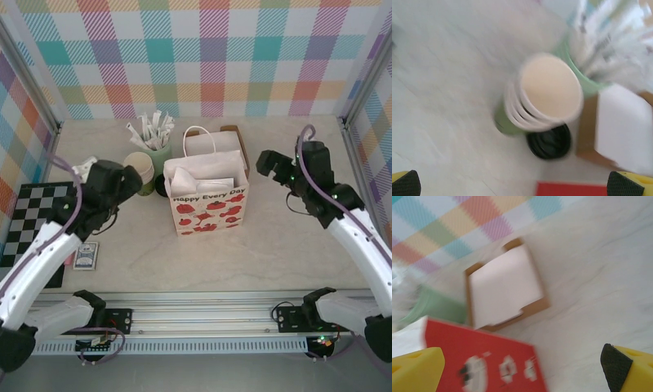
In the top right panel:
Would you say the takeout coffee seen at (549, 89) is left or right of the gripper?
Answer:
right
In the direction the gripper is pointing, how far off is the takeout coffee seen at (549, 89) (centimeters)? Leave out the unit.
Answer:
17.9
